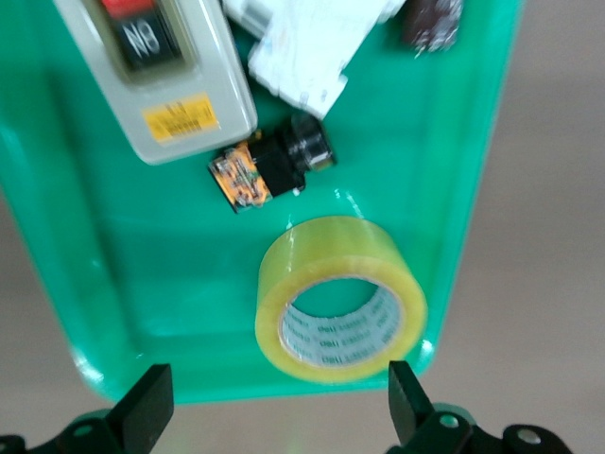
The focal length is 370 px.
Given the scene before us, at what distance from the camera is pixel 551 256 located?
0.29 metres

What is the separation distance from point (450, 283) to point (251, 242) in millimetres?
142

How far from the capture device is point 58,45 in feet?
0.60

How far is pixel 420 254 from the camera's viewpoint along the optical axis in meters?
0.26

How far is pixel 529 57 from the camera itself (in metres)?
0.21

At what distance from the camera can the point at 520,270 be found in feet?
0.95

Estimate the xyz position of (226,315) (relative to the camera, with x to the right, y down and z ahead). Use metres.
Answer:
(-0.062, 0.066, 0.285)

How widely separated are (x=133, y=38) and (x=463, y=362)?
1.166 feet

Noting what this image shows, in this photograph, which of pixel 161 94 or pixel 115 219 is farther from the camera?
pixel 115 219

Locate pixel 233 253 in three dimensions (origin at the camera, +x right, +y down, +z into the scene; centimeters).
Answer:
(-5.1, 1.6, 25.8)

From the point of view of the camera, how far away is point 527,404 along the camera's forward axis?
0.39m

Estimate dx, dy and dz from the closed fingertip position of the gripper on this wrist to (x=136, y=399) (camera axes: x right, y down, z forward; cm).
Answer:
(-4.6, -0.6, -4.3)

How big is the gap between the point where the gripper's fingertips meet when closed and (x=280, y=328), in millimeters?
68

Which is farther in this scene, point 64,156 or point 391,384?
point 64,156

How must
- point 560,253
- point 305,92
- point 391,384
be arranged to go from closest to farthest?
1. point 391,384
2. point 305,92
3. point 560,253

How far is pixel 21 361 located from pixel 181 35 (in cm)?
29.6

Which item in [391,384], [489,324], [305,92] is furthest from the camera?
[489,324]

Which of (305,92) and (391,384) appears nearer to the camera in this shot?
(391,384)

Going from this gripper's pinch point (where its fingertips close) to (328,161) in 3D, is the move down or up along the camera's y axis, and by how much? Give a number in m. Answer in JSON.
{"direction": "up", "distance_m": 0.100}

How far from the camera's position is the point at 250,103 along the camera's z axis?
0.551 ft

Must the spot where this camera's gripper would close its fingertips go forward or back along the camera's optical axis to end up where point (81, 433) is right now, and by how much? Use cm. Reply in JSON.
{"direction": "back", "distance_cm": 6.3}

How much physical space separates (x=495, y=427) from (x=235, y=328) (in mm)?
320

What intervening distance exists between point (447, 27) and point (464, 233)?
0.395 feet

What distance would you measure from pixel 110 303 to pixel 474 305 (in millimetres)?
285

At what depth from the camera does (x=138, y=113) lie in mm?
156

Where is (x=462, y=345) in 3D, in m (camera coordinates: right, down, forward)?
(0.142, 0.104, 0.330)

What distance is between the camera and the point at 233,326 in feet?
0.96
